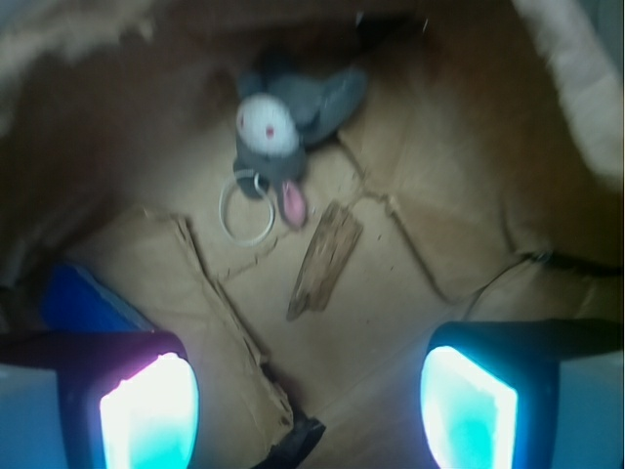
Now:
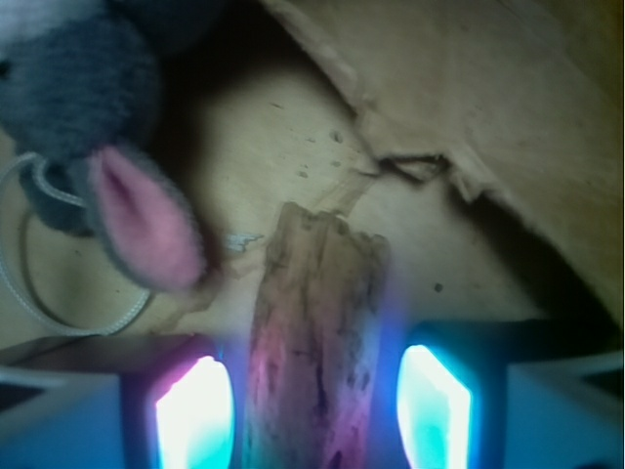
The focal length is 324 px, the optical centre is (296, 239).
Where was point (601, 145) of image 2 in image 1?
[455, 196]
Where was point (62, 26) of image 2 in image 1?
[288, 149]
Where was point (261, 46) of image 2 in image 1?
[331, 135]
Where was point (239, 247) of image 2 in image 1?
[312, 212]
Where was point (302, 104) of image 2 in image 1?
[342, 163]
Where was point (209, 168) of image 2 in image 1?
[305, 182]
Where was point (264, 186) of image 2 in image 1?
[324, 192]
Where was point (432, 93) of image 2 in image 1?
[391, 168]
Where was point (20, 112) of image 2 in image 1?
[267, 167]
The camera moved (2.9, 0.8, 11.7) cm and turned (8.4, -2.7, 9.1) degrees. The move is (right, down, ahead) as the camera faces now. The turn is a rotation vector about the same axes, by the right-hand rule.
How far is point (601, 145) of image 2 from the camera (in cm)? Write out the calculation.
Same point in image 1: (455, 196)
Lens distortion: too large to triangulate
Estimated depth ≈ 6.6 cm
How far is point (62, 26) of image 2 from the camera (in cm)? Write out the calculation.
Same point in image 1: (288, 149)
Lens distortion: too large to triangulate
Estimated depth ≈ 3.7 cm
